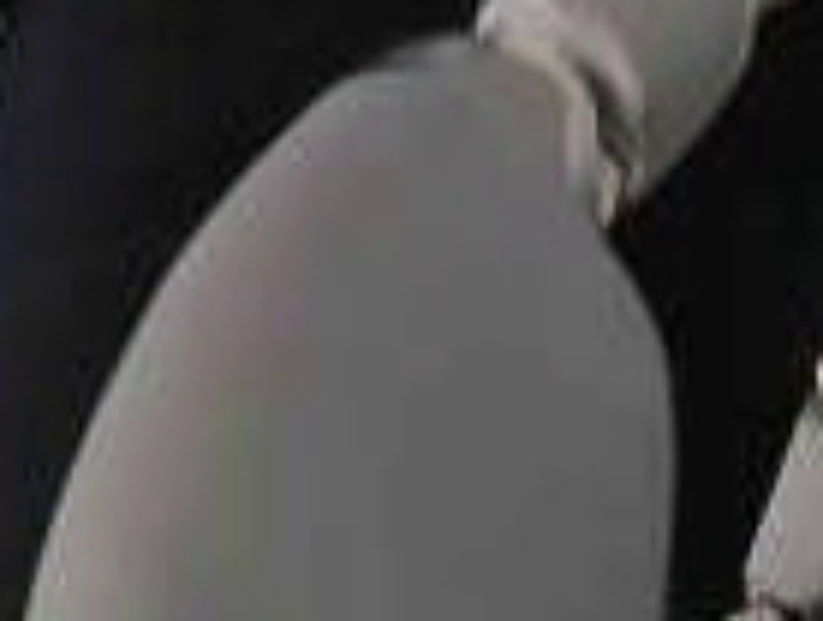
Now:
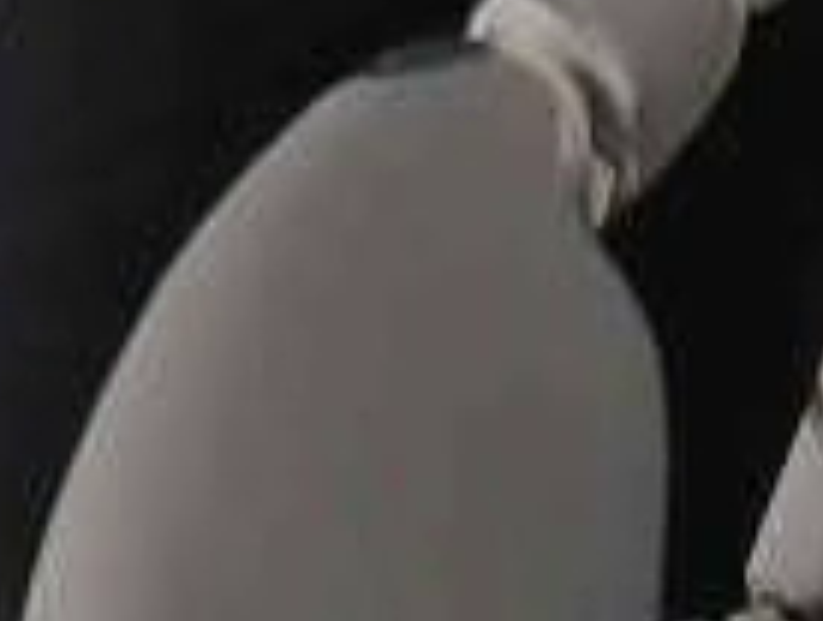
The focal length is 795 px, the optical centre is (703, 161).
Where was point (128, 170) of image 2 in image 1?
[139, 233]
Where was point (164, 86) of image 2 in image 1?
[176, 151]
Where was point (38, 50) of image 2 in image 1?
[50, 109]
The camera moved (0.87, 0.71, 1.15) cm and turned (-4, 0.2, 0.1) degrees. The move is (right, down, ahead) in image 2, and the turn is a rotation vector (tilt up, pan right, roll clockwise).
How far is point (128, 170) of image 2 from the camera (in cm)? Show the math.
Same point in image 1: (139, 233)
Lens distortion: too large to triangulate
Depth ~ 92.5 cm
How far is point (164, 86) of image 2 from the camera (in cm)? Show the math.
Same point in image 1: (176, 151)
Lens distortion: too large to triangulate
Depth ~ 97.3 cm
